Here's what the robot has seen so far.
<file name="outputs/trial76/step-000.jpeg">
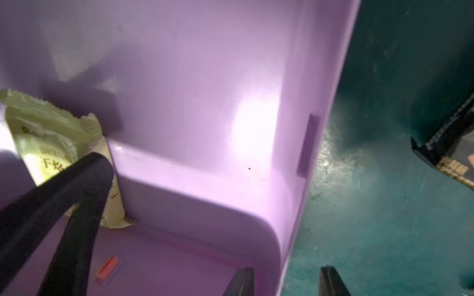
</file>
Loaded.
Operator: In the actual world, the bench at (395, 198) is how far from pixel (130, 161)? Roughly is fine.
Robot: 15 cm
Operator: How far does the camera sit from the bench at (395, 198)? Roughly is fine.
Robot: 11 cm
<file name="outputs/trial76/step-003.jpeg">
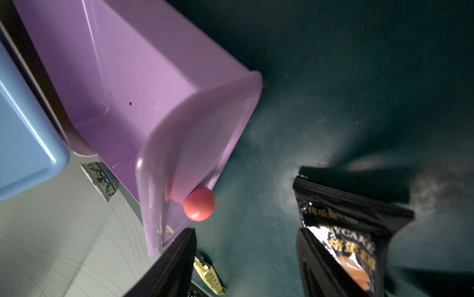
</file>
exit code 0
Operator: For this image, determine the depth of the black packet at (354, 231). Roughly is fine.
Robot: 9 cm
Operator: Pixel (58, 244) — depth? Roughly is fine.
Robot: 52 cm
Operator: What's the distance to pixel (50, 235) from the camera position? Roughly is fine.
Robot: 52 cm
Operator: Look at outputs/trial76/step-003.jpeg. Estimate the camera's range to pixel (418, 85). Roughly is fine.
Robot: 6 cm
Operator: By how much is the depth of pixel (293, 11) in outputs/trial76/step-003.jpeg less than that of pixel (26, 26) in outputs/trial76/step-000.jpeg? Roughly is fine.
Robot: 6 cm
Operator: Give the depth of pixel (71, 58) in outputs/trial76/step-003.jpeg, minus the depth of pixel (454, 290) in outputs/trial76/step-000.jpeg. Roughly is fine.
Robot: 3 cm
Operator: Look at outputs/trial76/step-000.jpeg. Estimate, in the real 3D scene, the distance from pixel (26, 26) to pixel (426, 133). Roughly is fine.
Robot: 19 cm
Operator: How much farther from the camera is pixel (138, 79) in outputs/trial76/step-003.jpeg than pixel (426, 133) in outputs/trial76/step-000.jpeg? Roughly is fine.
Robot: 5 cm
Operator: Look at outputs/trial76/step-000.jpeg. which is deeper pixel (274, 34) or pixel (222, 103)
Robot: Pixel (222, 103)
